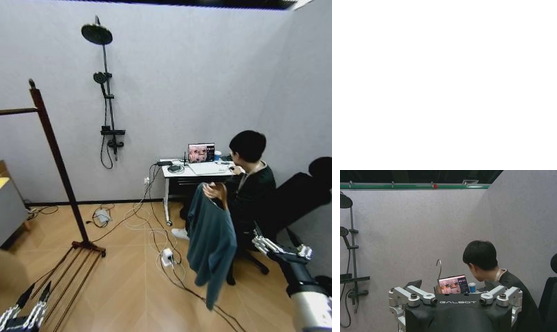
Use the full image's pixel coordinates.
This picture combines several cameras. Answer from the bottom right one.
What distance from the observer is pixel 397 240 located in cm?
132.1

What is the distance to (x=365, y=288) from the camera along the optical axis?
3.891 ft

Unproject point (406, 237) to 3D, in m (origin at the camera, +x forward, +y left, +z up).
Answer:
(1.347, 0.478, 0.156)

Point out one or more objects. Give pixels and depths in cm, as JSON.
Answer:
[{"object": "laptop", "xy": [453, 285], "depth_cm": 121.9}]

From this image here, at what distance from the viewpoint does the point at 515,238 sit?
1.272 metres

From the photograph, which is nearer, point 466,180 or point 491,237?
point 491,237

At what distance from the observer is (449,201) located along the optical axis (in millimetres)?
1529

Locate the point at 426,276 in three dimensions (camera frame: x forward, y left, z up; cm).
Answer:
(133.6, 24.9, -29.8)

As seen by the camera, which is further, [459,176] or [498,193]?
[459,176]

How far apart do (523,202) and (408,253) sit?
131.3 centimetres

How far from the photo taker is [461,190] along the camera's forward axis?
1.590 metres

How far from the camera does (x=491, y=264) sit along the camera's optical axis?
662 millimetres

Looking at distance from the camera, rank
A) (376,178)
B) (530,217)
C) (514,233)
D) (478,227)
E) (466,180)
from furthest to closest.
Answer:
(466,180)
(376,178)
(478,227)
(514,233)
(530,217)

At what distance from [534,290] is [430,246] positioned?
1.168m

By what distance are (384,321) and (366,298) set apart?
0.306m

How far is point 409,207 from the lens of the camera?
1399mm

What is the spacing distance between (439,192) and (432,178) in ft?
8.310

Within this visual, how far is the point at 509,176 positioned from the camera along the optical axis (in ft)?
4.170
